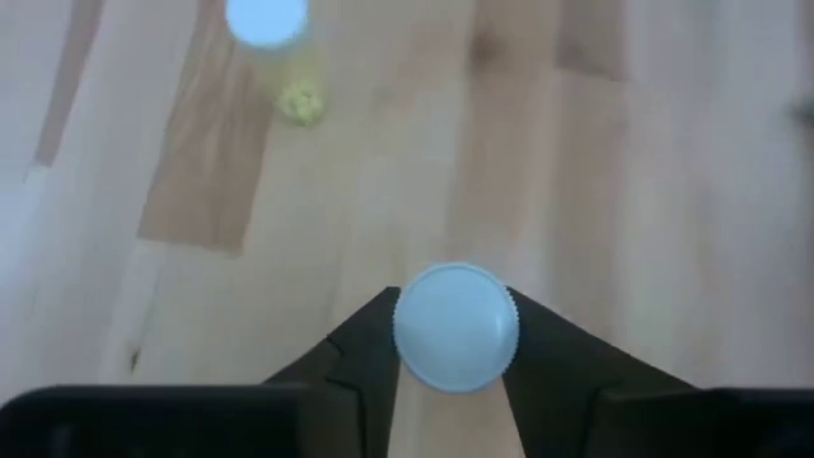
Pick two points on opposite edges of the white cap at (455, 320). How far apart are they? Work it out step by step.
Actual size ≈ 2.9 cm
Opposite edges: (455, 263), (455, 392)
Apparent size = 392 − 263 = 129 px
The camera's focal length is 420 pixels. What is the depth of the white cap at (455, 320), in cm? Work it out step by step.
Distance from the camera = focal length × actual size / apparent size = 420 × 2.9 / 129 = 9.4 cm
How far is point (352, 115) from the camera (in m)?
0.200
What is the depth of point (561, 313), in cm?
18.6
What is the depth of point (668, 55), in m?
0.217
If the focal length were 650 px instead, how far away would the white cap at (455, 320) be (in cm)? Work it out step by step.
Distance from the camera = focal length × actual size / apparent size = 650 × 2.9 / 129 = 14.6 cm
